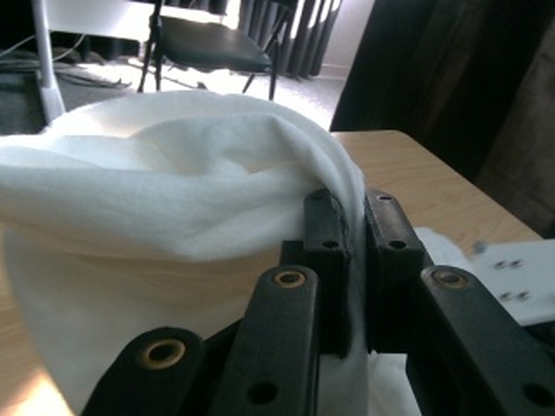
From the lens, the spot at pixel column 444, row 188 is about 541 mm away.
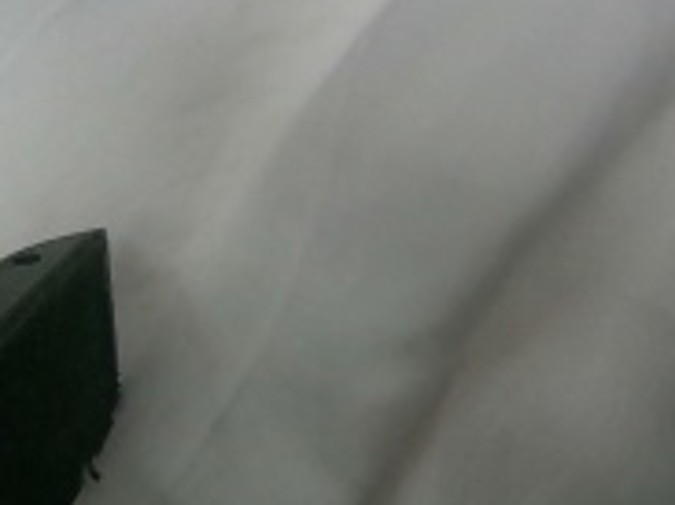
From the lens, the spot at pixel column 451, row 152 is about 142 mm away.
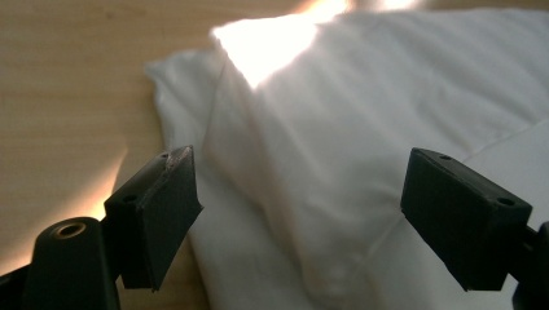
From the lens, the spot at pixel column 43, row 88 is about 140 mm away.
